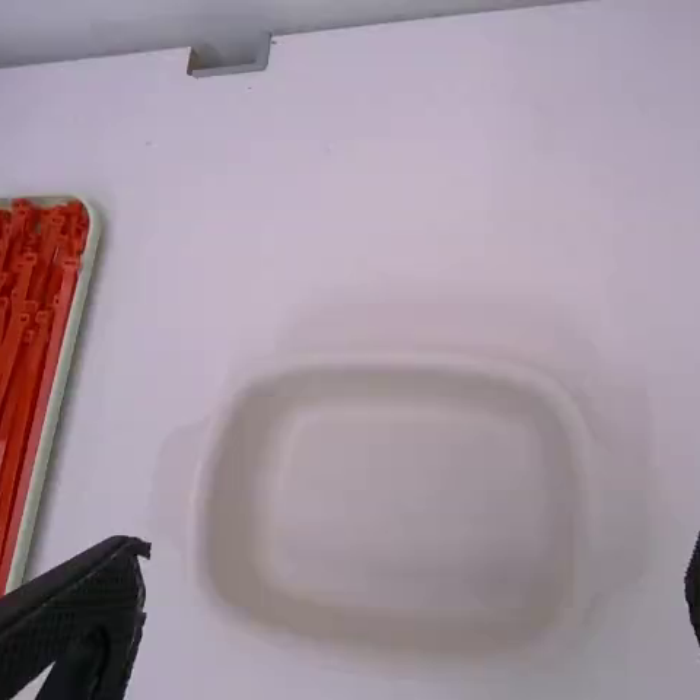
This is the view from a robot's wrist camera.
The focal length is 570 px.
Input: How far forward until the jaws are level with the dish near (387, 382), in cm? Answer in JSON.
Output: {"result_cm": 19.8}
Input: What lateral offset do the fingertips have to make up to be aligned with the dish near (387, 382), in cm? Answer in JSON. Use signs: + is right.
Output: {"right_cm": -1.7}
